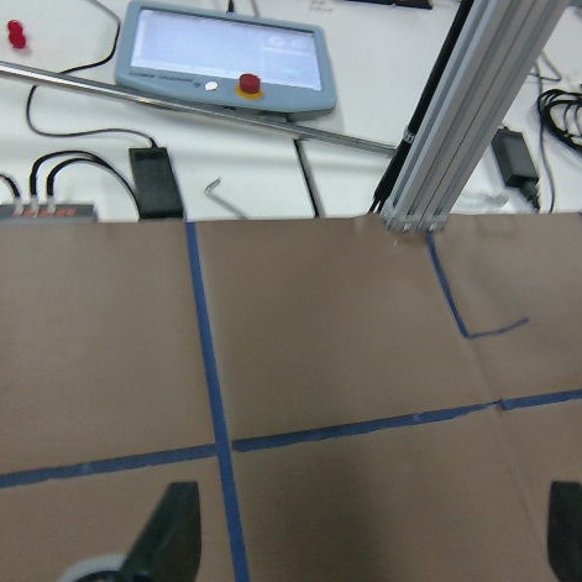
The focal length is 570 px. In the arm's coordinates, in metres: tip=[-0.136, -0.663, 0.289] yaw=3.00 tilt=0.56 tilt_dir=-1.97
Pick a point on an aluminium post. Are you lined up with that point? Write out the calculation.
Aluminium post: pixel (455, 111)
Going straight down, the gripper lands at: (294, 528)
Offset right in the picture ≈ 0.121 m
Offset up in the picture ≈ 0.320 m
Picture right, in the arm's axes = (cos(yaw), sin(yaw)) = (cos(3.00), sin(3.00)) = (-0.990, 0.141)
Picture up, in the arm's axes = (-sin(yaw), cos(yaw)) = (-0.141, -0.990)
Move = offset right × picture right + offset up × picture up = 0.121 × (-0.990, 0.141) + 0.320 × (-0.141, -0.990) = (-0.165, -0.300) m
Target = tip + move = (-0.136, -0.663) + (-0.165, -0.300) = (-0.301, -0.963) m
Length of the move = √((-0.165)² + (-0.300)²) = 0.342 m
Lined up (within 0.02 m)? 0.342 ≥ 0.02, so no
